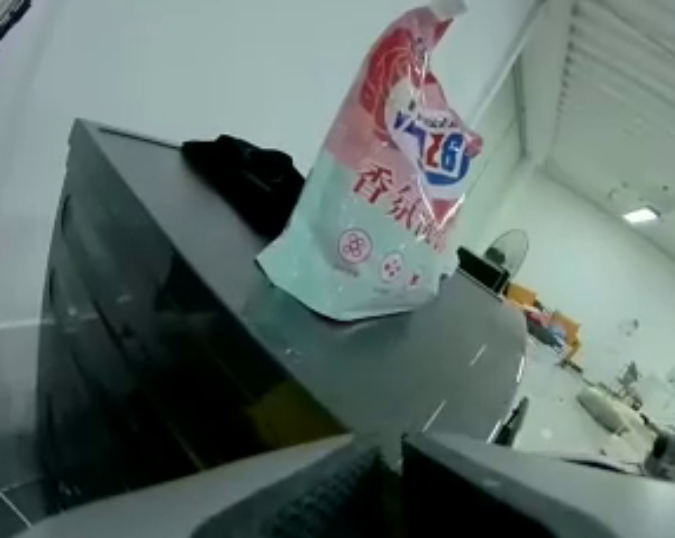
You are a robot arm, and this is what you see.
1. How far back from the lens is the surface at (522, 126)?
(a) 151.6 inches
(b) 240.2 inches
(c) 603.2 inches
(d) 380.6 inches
(a)
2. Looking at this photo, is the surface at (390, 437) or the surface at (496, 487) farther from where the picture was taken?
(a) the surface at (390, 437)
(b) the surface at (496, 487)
(a)
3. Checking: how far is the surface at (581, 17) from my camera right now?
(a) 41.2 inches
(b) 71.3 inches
(b)
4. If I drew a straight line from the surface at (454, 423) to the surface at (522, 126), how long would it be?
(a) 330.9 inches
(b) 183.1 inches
(b)
